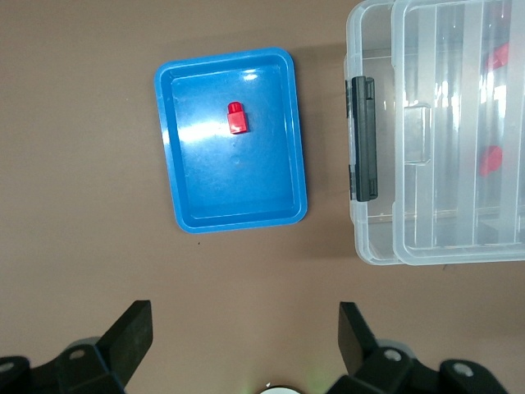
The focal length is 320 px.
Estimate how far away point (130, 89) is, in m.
0.622
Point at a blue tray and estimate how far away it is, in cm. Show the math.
Position in the image: (234, 180)
Endpoints: (221, 55), (240, 228)
Size in the image = √((240 - 221)² + (228 - 55)²) = 174 px
Real size ≈ 32.8 cm
Depth = focal length × real size / size in the image = 320 × 32.8 / 174 = 60.3 cm
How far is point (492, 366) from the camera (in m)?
0.690
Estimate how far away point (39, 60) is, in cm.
61.9
